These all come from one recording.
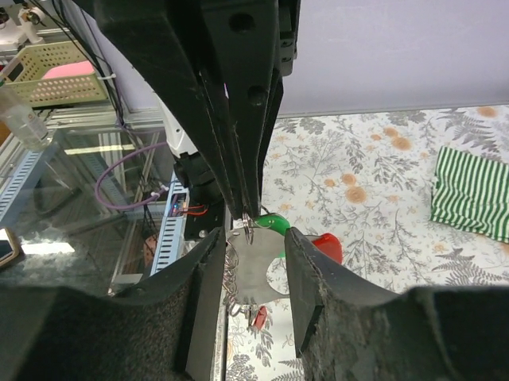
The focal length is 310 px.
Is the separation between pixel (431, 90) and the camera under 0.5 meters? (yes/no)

no

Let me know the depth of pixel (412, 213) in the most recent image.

0.554 meters

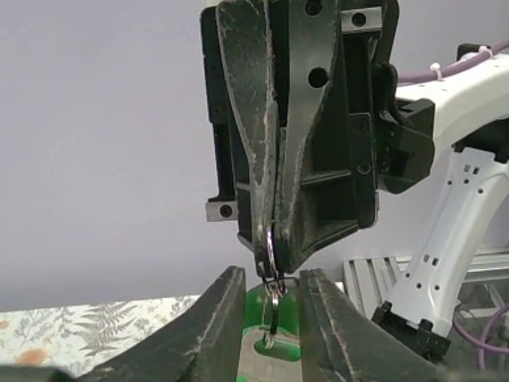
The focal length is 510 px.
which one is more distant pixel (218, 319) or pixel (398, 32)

pixel (398, 32)

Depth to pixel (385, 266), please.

0.840 meters

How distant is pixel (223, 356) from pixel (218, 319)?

0.011 meters

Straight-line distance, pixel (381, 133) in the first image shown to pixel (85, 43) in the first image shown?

0.673 meters

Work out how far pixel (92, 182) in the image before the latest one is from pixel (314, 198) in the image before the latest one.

0.470 meters

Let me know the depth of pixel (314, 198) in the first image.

0.590 meters

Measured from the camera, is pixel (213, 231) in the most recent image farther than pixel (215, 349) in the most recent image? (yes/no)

yes

